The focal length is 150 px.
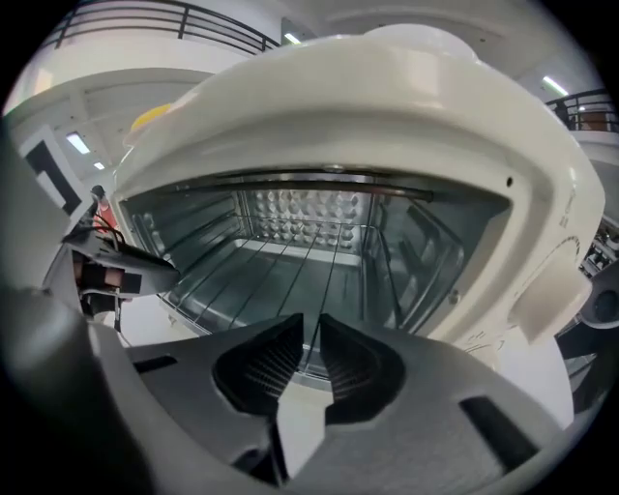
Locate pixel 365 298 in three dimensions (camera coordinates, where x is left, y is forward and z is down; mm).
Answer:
(-74, 184, 76)

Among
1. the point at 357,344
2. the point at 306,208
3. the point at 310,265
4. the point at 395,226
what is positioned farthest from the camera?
the point at 306,208

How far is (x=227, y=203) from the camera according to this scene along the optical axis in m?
0.30

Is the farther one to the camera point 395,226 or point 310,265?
point 310,265

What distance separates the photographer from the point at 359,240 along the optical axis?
30.9 cm

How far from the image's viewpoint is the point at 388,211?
0.17 m

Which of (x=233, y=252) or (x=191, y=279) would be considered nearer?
(x=191, y=279)

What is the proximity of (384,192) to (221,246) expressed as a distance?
324 mm

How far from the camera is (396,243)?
134 mm

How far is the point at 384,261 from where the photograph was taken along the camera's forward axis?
16.7cm

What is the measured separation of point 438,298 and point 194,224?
32.9cm

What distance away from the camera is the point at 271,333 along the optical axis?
0.07m

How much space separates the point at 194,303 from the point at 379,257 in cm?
28.9

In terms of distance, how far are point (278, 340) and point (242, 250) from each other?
0.878 ft

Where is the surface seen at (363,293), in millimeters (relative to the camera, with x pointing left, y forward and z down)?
(-75, 194, 73)

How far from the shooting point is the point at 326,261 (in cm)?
26.9

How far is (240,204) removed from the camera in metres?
0.33
